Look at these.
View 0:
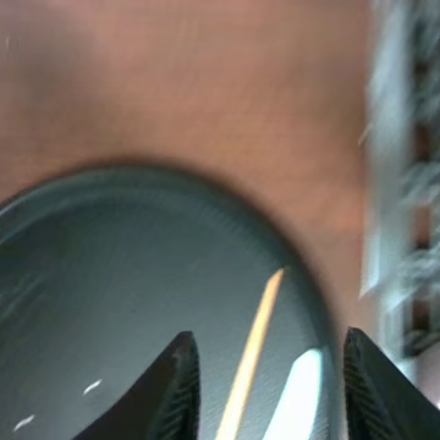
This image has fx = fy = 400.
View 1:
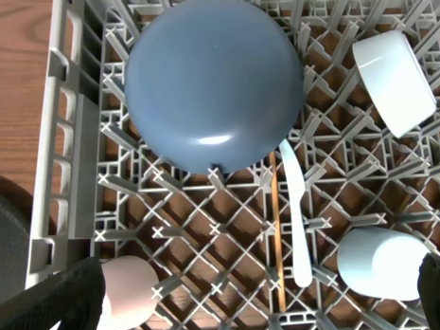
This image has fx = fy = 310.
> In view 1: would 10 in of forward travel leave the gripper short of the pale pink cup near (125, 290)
no
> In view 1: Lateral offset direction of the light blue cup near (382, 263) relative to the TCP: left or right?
right
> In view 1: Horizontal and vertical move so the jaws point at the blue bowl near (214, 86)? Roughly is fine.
left by 2 in, up by 1 in
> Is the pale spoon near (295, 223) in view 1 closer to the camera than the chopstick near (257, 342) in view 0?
no
